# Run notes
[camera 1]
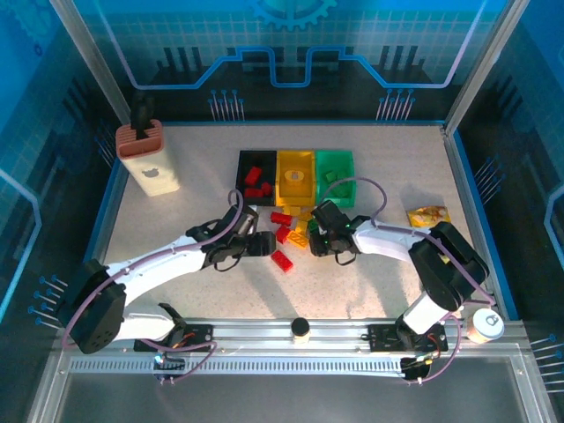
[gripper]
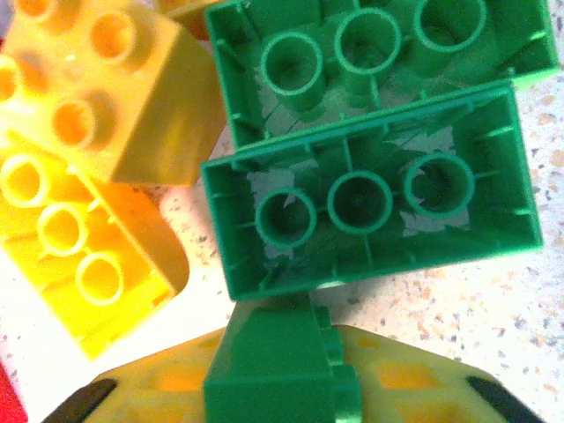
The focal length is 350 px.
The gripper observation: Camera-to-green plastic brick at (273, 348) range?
Roughly 2.3 inches.

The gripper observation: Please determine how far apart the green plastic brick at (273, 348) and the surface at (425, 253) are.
Roughly 1.6 inches.

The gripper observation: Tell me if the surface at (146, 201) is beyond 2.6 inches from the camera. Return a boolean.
True

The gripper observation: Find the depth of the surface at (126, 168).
Roughly 2.6 inches.

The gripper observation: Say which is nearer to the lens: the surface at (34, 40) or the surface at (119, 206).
The surface at (34, 40).

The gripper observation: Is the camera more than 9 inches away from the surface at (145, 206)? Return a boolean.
False

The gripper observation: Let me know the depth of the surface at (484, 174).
Roughly 2.8 inches.

